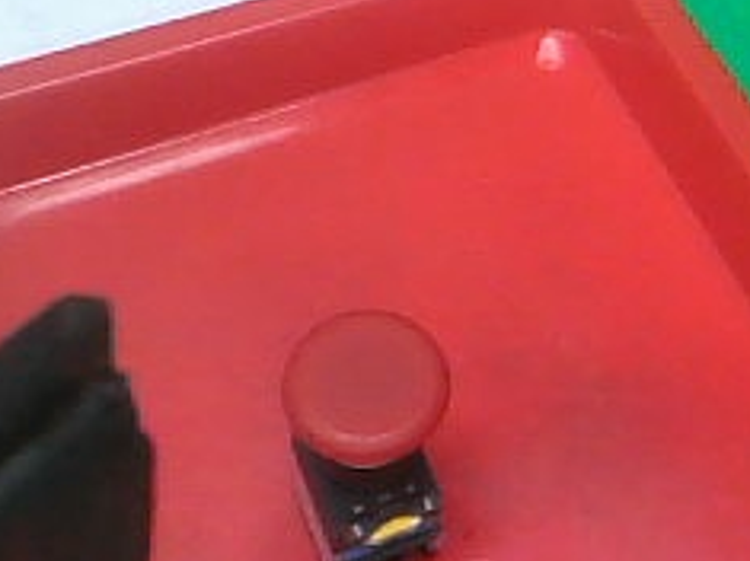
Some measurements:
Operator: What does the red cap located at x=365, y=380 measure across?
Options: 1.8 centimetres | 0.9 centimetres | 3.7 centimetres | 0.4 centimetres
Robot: 3.7 centimetres
